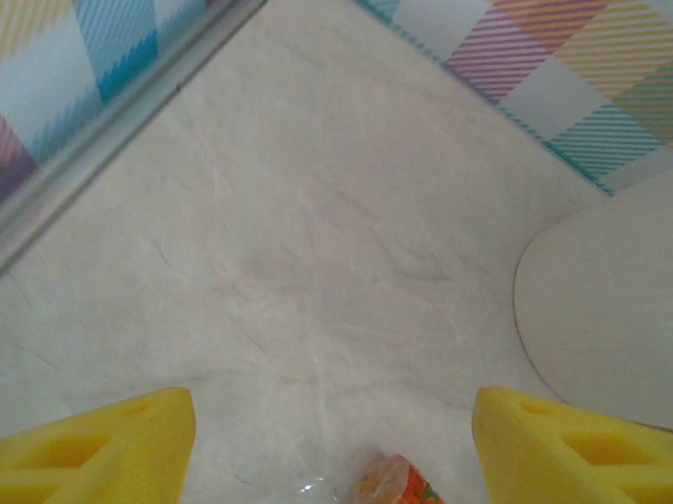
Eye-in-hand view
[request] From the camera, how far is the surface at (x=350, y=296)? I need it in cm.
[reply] 39
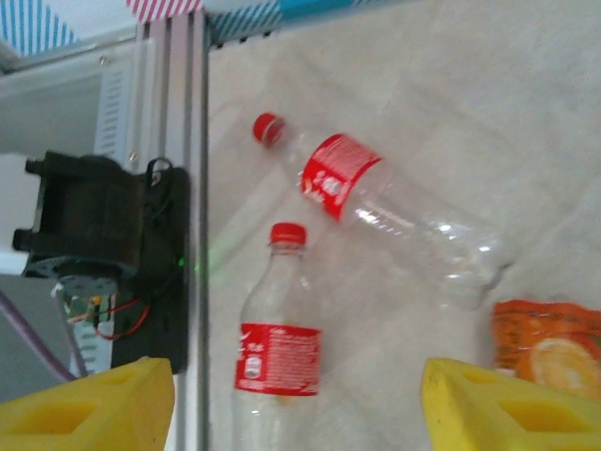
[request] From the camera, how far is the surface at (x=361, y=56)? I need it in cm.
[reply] 40
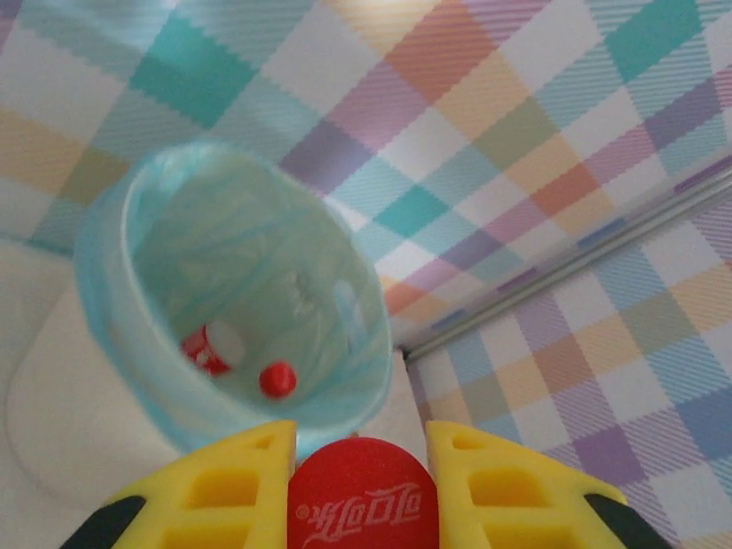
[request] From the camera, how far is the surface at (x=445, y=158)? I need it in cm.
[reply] 59
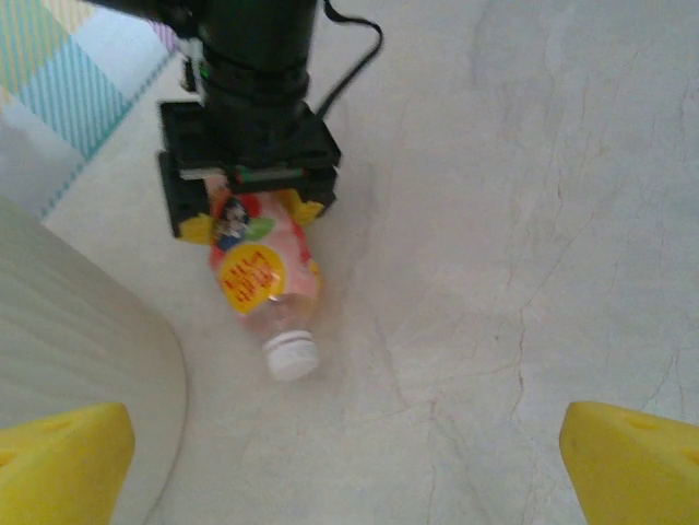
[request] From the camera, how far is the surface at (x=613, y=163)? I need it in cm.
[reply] 31
